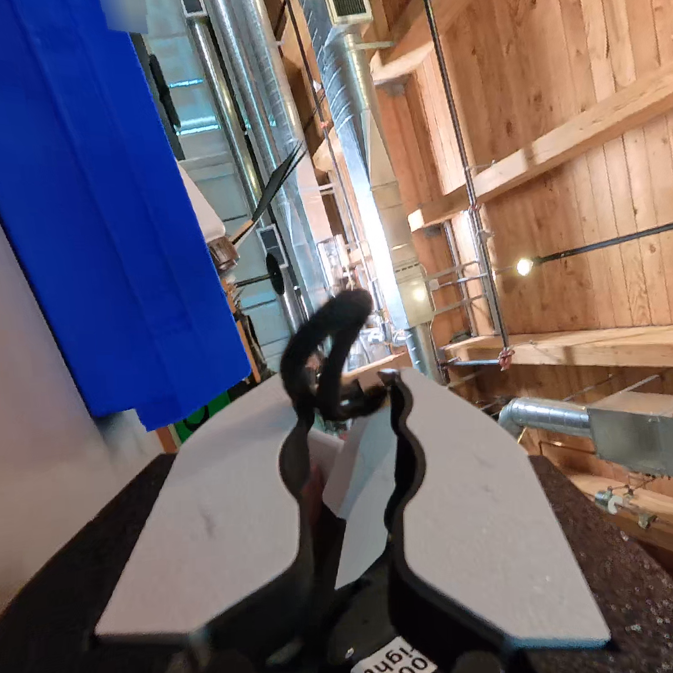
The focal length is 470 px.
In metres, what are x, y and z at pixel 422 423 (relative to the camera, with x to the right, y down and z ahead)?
(0.019, 0.019, 0.100)

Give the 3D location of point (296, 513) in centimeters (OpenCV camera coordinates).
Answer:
(-0.6, 3.0, 7.6)

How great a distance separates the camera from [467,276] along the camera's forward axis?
4448 mm

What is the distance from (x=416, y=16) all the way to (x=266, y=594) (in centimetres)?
425.3

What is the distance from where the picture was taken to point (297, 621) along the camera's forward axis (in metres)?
0.07

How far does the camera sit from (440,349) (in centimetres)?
462.4

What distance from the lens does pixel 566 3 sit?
2.99 m

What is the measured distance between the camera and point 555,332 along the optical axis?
366.4cm

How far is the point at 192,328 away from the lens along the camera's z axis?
1.017ft

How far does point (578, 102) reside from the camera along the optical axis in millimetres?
3054

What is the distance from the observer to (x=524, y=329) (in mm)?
3995

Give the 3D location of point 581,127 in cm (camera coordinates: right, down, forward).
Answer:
(129.6, -105.9, 263.4)

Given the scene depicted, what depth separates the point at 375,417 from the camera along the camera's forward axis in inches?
6.98
